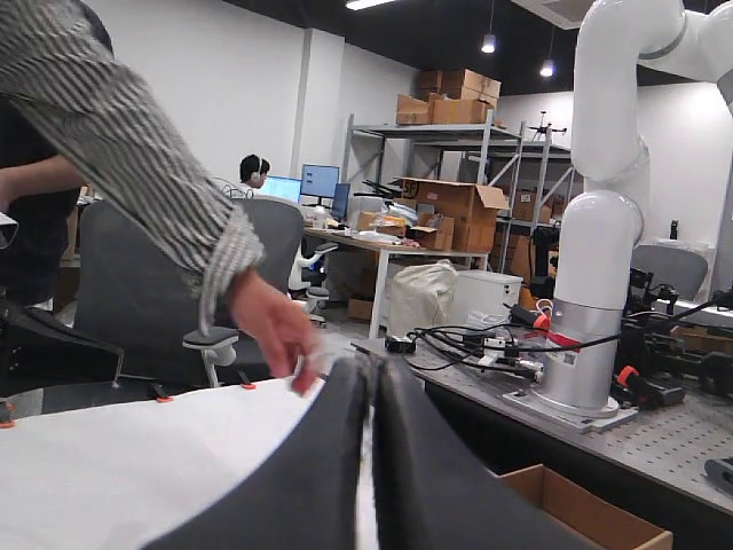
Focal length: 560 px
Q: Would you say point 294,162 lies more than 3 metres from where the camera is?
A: Yes.
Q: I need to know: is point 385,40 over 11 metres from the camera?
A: No.
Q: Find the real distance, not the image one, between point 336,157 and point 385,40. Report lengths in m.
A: 1.38 metres.
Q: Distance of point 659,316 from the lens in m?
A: 1.33 metres.
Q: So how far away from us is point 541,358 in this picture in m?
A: 0.90 metres.
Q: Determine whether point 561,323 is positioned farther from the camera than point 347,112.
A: No.
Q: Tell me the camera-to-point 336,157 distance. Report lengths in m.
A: 5.94 metres.
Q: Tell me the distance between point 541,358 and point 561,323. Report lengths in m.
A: 0.10 metres.
